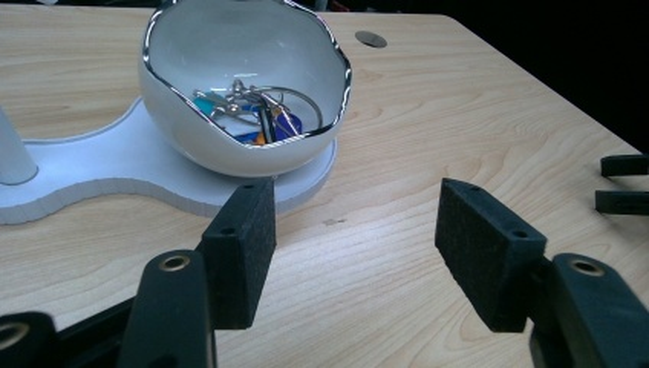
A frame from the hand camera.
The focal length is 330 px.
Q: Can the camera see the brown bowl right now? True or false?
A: False.
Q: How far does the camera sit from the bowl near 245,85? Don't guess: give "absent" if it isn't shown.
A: 32.8 centimetres.
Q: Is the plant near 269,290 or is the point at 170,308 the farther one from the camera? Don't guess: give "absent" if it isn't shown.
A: absent
